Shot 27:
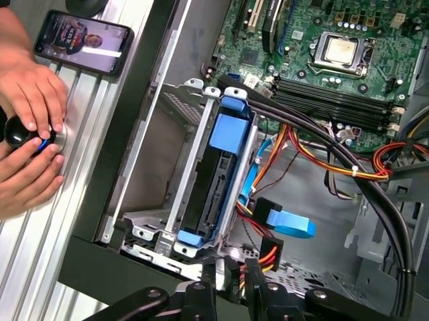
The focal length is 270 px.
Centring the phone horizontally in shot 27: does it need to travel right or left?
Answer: Right
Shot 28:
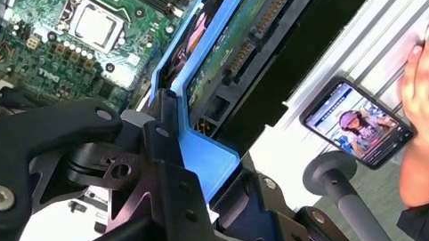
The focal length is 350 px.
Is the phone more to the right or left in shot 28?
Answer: Right
